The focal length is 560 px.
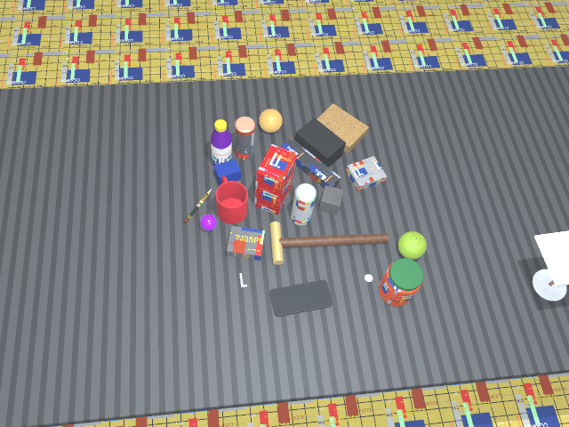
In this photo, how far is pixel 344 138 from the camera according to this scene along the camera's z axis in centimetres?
159.4

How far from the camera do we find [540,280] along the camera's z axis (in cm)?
145.2

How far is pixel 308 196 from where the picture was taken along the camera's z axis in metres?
1.37

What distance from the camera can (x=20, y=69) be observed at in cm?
245.5

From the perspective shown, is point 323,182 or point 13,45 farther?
point 13,45

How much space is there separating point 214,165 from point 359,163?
0.40 m

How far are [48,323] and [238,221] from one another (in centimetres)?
51.9

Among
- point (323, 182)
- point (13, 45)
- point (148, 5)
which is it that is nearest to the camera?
point (323, 182)

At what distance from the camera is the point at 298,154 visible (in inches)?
61.11

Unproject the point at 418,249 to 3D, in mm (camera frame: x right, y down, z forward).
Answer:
(335, 90, 1411)

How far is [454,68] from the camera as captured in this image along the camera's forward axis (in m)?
2.66

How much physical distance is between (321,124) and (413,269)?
1.631 ft

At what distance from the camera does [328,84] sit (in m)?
1.73

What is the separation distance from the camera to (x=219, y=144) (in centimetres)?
144.3

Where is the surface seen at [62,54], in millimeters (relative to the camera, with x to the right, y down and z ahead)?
(-1001, -716, 2515)

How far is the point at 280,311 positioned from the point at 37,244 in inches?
24.90

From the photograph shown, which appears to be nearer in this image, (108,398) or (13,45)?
(108,398)
